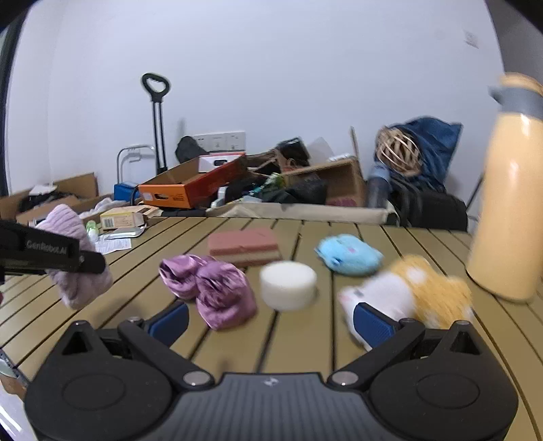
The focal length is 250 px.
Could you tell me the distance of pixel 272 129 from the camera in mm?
1052

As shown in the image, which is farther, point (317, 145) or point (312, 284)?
point (317, 145)

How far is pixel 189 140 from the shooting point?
106.7cm

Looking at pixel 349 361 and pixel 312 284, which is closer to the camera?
pixel 349 361

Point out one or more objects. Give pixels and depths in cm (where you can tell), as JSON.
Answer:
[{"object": "short white foam cylinder", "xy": [289, 285], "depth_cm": 26.0}, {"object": "light blue plush toy", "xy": [349, 255], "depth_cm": 32.6}, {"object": "grey collar", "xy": [521, 102]}, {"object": "pale underside", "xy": [244, 245], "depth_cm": 35.3}]

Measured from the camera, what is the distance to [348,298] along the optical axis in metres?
0.218

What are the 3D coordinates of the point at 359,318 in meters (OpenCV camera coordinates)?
(0.045, 0.039, 0.125)

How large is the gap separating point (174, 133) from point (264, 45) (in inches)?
24.41

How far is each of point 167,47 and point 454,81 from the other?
1460mm

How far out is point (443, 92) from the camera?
0.818 m

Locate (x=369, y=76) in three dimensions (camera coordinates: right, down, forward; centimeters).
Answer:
(42.7, -74.4, 88.1)

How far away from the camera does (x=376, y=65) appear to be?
2.802 feet

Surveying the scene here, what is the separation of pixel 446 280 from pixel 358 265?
0.130m

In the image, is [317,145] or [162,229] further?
[317,145]

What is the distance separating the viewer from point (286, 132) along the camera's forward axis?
1045 millimetres

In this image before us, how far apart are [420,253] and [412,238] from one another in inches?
3.42

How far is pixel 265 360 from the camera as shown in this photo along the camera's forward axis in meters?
0.197

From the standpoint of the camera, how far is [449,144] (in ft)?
2.445
